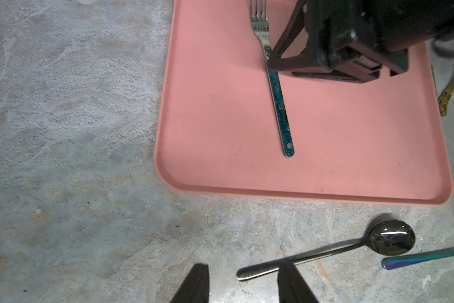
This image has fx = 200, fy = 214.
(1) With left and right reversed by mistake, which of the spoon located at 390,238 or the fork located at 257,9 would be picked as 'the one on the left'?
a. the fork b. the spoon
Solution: b
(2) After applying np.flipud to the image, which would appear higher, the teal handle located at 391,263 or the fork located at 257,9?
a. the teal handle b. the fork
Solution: a
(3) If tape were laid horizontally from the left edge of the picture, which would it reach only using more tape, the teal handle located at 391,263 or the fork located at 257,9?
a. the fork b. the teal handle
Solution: b
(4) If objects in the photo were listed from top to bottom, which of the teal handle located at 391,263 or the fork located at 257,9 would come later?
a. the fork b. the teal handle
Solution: b
